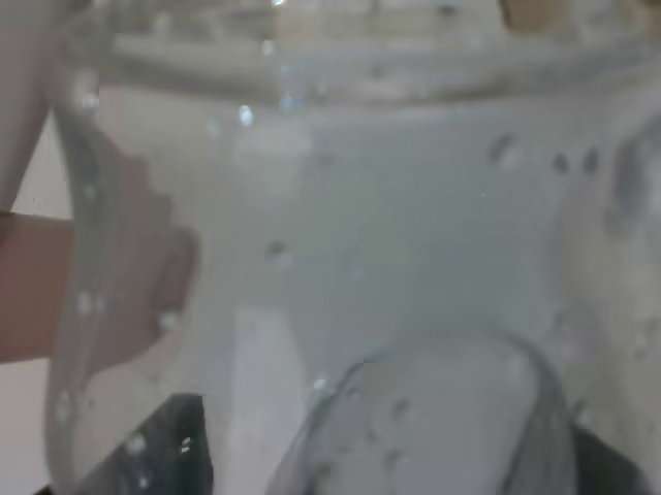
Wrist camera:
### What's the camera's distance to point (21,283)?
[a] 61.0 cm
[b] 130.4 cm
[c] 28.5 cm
c

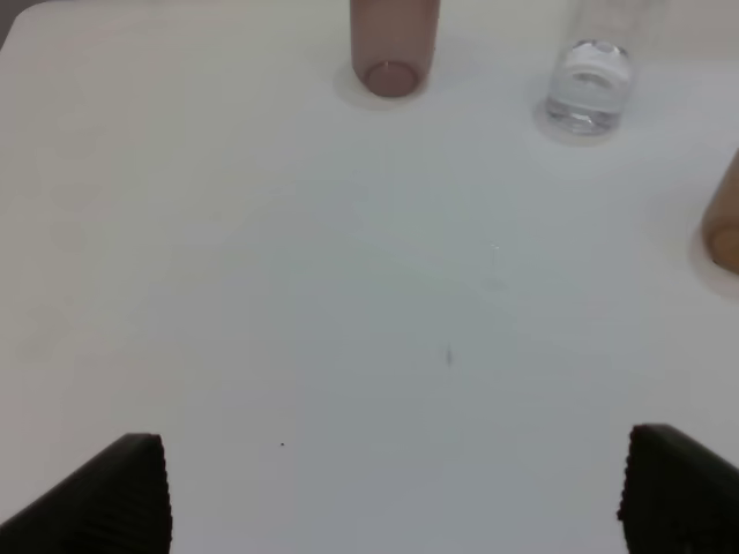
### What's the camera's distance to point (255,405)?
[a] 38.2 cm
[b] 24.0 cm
a

